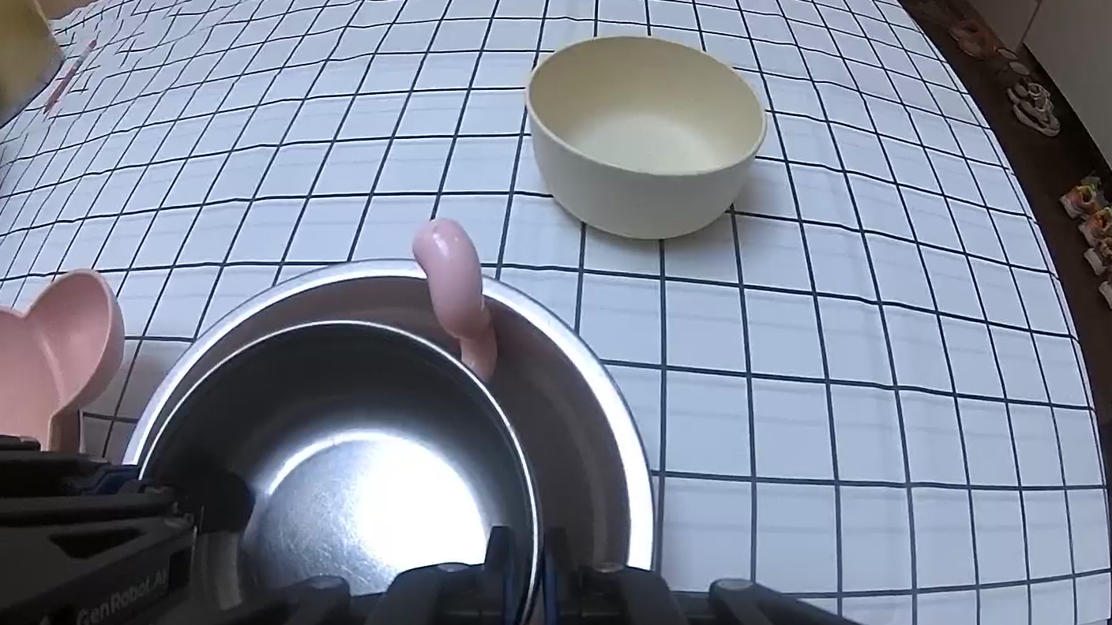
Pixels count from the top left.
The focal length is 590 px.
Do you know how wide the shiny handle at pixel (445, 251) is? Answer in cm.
about 1.4 centimetres
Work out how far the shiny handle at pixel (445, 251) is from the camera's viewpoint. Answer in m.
about 0.163 metres
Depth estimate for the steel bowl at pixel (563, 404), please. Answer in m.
about 0.171 metres
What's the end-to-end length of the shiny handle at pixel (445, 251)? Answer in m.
about 0.051 metres
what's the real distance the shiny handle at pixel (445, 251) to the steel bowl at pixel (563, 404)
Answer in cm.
about 5.6 centimetres
